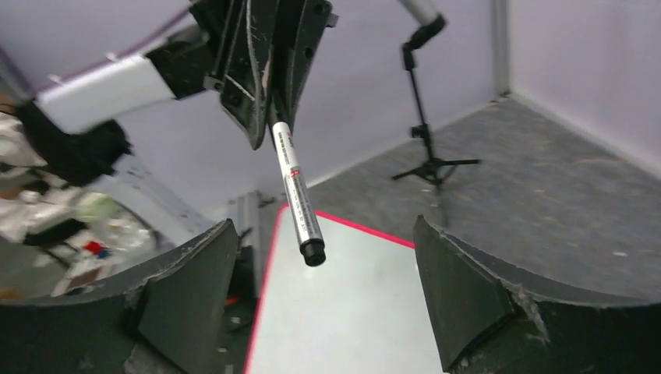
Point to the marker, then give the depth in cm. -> (296, 191), 16.2 cm
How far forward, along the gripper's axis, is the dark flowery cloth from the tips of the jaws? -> I can't see the dark flowery cloth here.
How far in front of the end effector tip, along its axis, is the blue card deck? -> No blue card deck in view, so I can't say.
